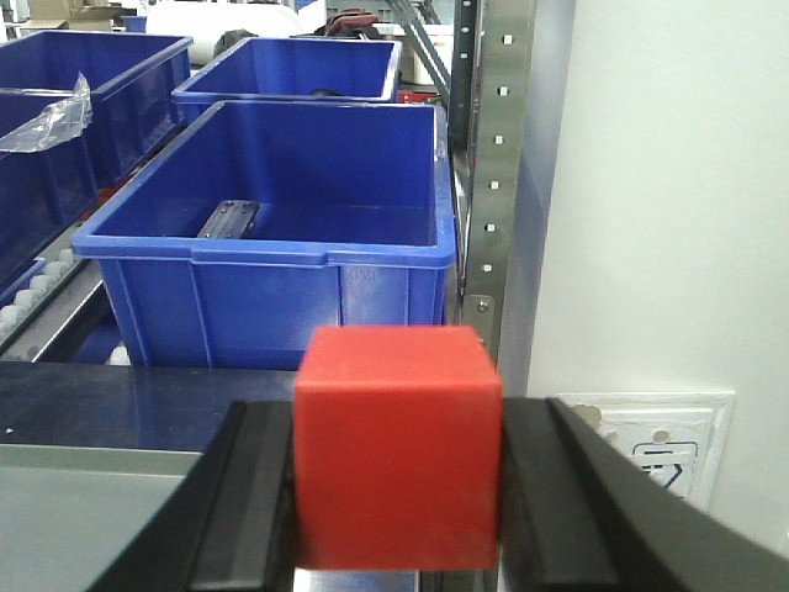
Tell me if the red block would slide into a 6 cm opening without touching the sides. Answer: Yes.
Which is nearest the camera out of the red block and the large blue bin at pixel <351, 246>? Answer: The red block.
